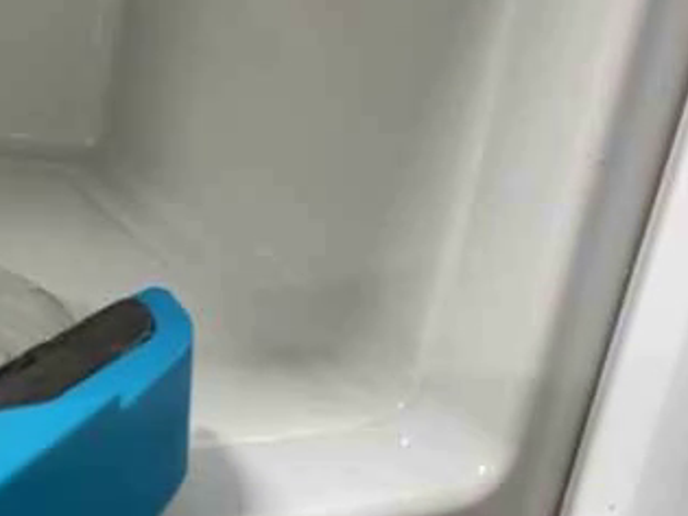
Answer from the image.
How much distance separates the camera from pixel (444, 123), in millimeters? 241 mm
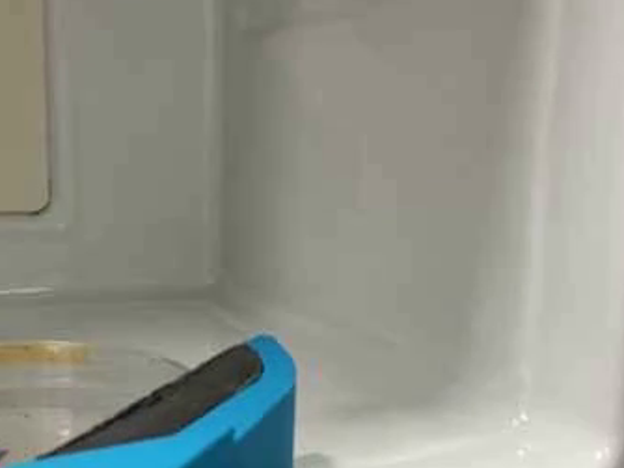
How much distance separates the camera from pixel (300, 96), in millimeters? 333 mm
